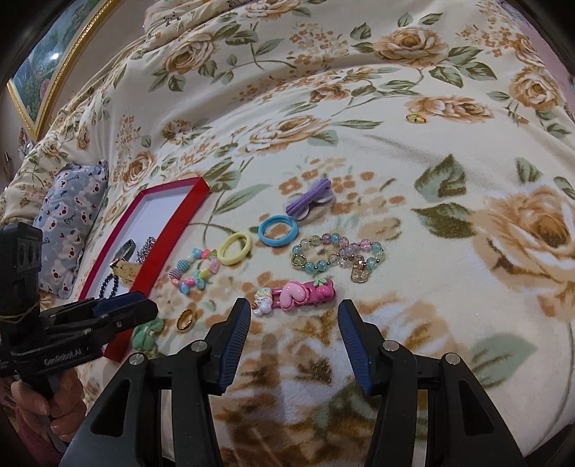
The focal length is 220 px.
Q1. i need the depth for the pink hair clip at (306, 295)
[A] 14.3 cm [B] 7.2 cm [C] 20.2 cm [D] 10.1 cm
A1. A

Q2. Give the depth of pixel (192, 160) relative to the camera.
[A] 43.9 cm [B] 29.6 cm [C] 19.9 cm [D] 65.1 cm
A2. A

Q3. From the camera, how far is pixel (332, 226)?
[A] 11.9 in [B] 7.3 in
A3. B

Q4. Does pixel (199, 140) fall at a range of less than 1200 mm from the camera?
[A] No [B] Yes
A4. B

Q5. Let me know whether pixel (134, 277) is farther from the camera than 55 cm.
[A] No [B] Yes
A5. A

